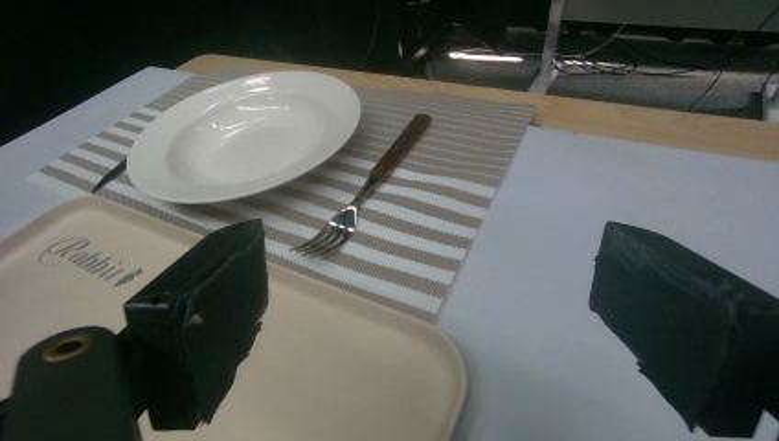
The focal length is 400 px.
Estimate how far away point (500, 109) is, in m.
0.412
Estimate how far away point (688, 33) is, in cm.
170.1
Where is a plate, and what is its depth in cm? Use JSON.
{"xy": [258, 127], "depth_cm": 41.6}
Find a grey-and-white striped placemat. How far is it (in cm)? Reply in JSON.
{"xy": [395, 263], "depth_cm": 27.6}
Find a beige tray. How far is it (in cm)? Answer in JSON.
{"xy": [353, 372], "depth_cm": 22.4}
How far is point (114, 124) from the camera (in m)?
0.477
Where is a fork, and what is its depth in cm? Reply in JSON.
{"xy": [338, 228], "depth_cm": 30.6}
